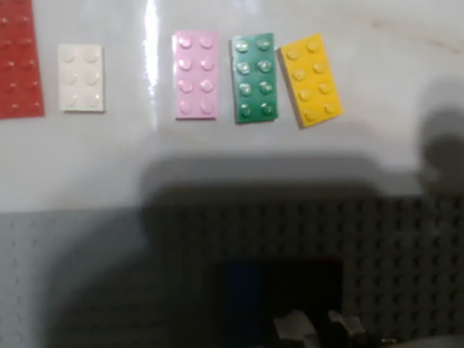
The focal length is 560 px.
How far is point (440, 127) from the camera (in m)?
0.230
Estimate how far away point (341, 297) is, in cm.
23.0
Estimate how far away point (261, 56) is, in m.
0.216
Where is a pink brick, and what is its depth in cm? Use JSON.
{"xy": [196, 43], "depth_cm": 21.3}
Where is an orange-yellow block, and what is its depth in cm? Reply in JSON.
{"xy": [303, 56], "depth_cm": 21.5}
